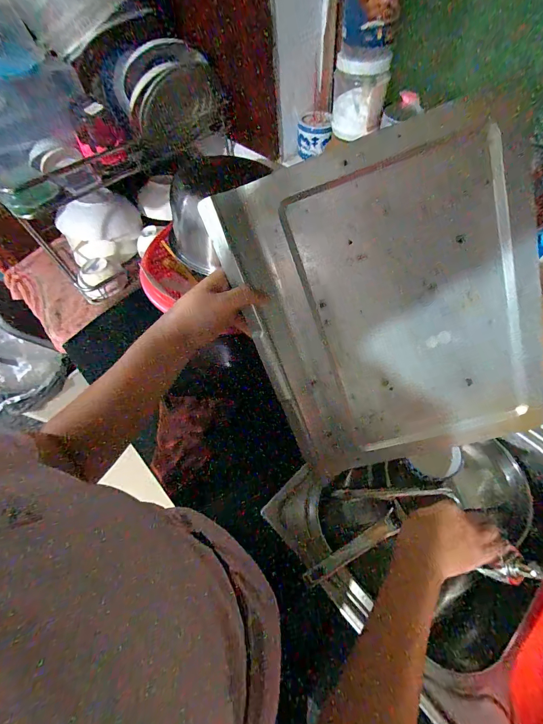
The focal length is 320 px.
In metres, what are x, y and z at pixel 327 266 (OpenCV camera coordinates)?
(0.065, -0.111, 0.357)

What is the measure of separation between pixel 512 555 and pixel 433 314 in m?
0.321

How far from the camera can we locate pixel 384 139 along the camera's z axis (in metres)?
0.283

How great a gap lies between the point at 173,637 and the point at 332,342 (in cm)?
36.9

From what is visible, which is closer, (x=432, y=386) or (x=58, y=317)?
(x=432, y=386)

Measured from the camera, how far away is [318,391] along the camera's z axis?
0.427 metres

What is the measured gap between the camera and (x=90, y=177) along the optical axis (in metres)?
0.628

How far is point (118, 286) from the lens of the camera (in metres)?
0.810

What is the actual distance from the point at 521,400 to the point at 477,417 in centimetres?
5.5

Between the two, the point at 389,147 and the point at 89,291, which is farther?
the point at 89,291

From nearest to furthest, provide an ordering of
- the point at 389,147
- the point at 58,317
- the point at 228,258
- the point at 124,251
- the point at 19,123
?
the point at 389,147 < the point at 228,258 < the point at 19,123 < the point at 58,317 < the point at 124,251

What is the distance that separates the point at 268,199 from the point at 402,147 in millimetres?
138

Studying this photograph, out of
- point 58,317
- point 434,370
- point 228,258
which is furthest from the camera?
point 58,317

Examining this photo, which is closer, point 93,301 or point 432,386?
point 432,386

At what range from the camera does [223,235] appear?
1.103 feet

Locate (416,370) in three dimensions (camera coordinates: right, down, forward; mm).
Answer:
(187, 9, 400)

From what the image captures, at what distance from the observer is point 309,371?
0.416 metres

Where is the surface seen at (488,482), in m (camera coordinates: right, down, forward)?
(0.411, 0.225, 0.596)

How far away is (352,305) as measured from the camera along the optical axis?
37.4 cm

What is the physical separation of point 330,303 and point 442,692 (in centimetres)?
51.8

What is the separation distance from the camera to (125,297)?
0.835m

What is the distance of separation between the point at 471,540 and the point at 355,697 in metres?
0.205

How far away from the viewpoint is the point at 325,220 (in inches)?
12.99
